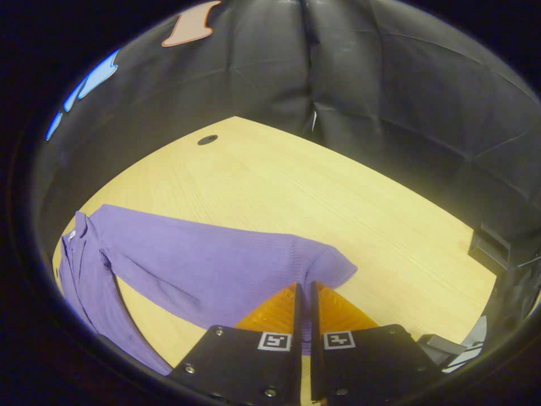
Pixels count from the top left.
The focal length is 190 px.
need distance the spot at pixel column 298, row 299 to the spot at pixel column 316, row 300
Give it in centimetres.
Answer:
It's about 1.2 cm.
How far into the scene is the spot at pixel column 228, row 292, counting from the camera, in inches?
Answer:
5.6 in.
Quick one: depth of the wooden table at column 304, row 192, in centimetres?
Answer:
21.2 cm.
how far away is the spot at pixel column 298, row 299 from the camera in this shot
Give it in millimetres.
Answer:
The camera is 107 mm from the spot at pixel column 298, row 299.
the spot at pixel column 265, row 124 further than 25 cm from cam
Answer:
Yes.
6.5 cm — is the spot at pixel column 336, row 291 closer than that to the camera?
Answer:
No.
